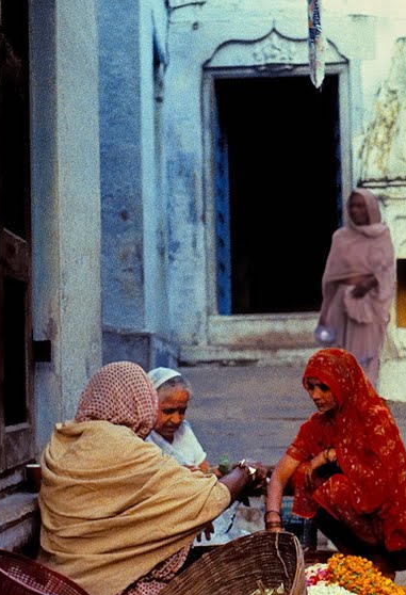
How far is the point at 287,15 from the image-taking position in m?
11.8

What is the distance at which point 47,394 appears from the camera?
5.93 metres

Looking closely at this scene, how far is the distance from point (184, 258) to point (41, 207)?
18.8 ft

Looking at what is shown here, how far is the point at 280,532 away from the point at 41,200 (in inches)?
95.6

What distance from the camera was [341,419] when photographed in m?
5.65

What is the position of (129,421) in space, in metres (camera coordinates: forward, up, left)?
(4.55, -0.50, 0.30)

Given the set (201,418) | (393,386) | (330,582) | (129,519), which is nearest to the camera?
(129,519)

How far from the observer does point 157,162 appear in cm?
1128

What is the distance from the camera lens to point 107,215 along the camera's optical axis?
9484 mm

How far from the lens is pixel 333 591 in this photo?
5.00 m

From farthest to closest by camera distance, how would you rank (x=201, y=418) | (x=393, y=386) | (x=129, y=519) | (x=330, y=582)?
(x=393, y=386) > (x=201, y=418) > (x=330, y=582) > (x=129, y=519)

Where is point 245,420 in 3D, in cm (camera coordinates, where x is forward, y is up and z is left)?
(924, -101, -35)

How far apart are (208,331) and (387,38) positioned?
3.58 metres

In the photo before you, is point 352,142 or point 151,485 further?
point 352,142

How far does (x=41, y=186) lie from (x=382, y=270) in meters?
3.97

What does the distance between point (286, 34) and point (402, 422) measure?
457 cm

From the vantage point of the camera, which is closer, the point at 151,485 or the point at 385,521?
the point at 151,485

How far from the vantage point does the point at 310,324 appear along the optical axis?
1160 centimetres

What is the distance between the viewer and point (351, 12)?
1184cm

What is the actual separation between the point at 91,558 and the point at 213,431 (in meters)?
4.72

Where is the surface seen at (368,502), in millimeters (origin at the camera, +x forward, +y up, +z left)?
(5450, -1003, -807)

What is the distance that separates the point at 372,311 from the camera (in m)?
9.12
